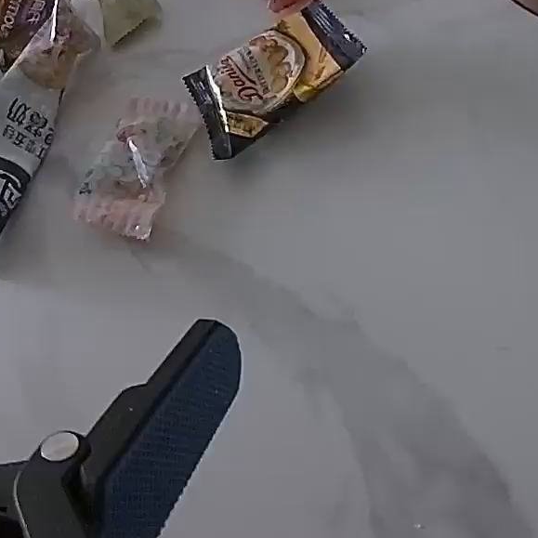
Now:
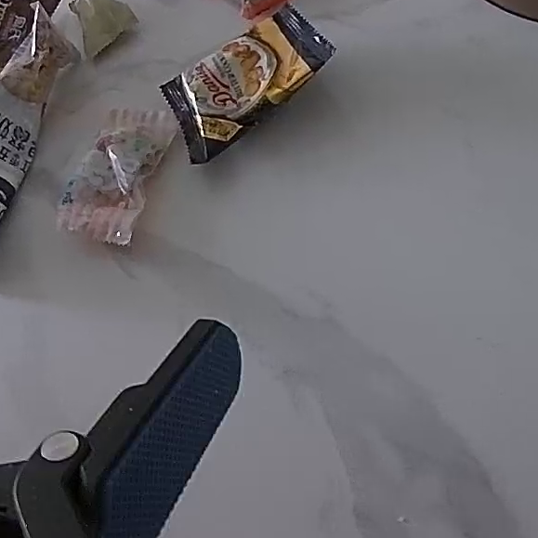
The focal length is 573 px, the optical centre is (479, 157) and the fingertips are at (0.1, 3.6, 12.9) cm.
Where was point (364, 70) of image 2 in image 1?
[391, 68]
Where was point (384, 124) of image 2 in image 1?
[407, 125]
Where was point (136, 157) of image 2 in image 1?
[157, 149]
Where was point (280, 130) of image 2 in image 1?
[303, 127]
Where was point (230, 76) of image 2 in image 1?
[257, 71]
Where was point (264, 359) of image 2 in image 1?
[282, 359]
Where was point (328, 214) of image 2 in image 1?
[352, 215]
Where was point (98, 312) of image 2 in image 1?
[113, 306]
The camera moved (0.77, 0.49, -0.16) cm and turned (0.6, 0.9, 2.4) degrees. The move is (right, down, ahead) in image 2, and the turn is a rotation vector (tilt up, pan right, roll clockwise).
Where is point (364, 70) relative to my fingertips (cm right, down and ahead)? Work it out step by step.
In image 1: (391, 68)
Lens distortion: too large to triangulate
Depth ≈ 28.0 cm
Right of the camera ≈ -5.8 cm
Down from the camera ≈ -4.4 cm
From the fingertips = (right, down, depth) - fingertips = (-5.8, -4.4, 28.0) - (0.1, 3.6, 12.9) = (-5.9, -8.0, 15.1) cm
Between the fingers? no
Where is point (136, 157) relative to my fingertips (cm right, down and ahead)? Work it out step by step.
In image 1: (157, 149)
Lens distortion: too large to triangulate
Depth ≈ 23.2 cm
Right of the camera ≈ -16.0 cm
Down from the camera ≈ 0.0 cm
From the fingertips = (right, down, depth) - fingertips = (-16.0, 0.0, 23.2) - (0.1, 3.6, 12.9) = (-16.1, -3.6, 10.3) cm
Between the fingers? no
